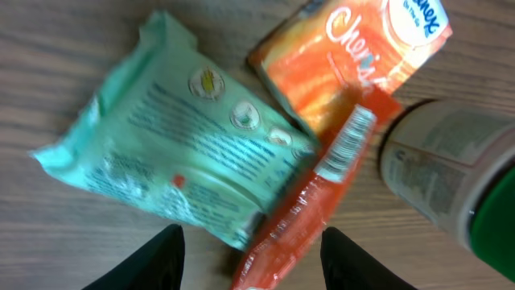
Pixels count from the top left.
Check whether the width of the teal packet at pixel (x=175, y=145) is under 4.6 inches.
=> yes
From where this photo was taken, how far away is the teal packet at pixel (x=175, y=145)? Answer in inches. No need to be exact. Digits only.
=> 4
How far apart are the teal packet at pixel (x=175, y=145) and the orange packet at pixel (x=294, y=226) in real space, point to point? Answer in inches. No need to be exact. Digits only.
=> 3
